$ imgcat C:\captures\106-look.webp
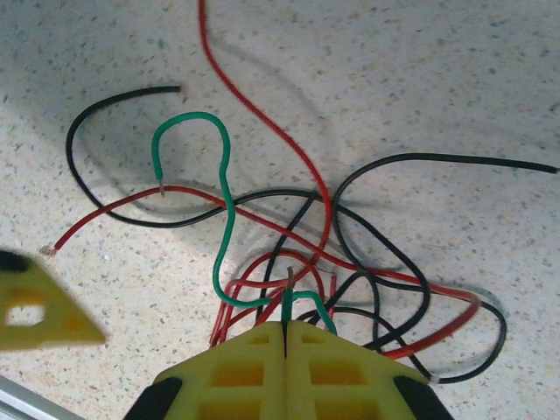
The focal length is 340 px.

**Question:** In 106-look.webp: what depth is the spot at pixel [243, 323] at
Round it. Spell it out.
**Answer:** Twenty-one centimetres

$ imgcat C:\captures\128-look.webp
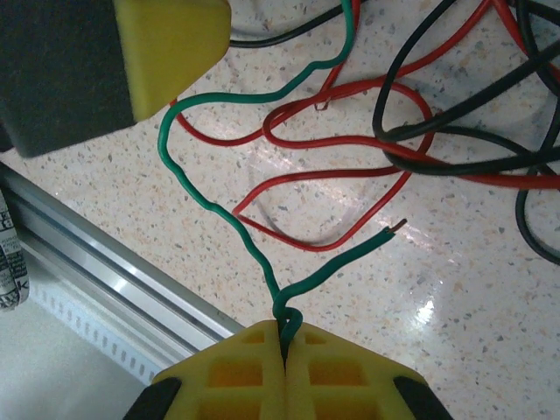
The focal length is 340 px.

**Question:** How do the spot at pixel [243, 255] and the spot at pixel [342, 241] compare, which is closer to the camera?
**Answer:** The spot at pixel [342, 241]

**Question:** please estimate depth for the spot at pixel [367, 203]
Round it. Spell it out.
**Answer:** Seventeen centimetres

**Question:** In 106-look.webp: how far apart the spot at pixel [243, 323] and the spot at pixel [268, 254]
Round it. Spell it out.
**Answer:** Five centimetres

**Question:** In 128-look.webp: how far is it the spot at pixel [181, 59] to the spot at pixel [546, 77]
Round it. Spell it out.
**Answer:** Twelve centimetres

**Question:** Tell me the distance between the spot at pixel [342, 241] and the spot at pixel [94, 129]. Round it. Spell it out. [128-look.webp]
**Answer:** Twelve centimetres

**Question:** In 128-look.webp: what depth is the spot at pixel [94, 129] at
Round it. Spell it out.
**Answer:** Nine centimetres

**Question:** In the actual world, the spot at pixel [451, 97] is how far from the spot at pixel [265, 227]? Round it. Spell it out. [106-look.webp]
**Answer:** Twelve centimetres

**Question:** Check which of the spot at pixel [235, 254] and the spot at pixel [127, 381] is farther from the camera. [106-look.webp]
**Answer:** The spot at pixel [127, 381]

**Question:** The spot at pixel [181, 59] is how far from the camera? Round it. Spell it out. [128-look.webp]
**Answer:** Nine centimetres

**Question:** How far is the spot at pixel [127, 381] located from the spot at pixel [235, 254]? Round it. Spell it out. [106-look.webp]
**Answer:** Twelve centimetres

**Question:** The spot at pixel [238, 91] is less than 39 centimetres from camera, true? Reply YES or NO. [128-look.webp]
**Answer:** YES

